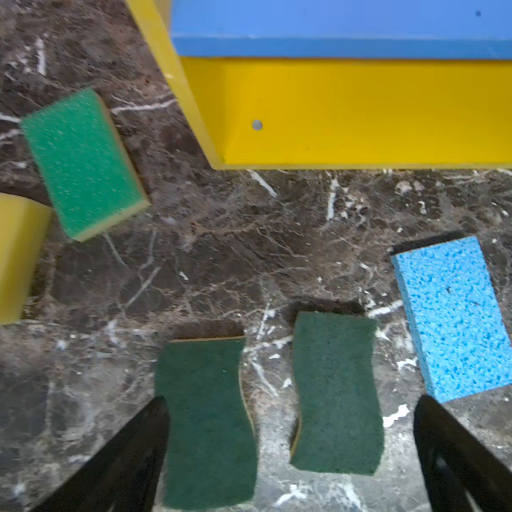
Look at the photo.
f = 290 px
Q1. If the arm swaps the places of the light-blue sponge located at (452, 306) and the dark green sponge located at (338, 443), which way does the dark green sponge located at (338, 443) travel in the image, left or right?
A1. Right.

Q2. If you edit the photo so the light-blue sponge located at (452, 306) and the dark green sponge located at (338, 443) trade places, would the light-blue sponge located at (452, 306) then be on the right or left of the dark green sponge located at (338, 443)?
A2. Left.

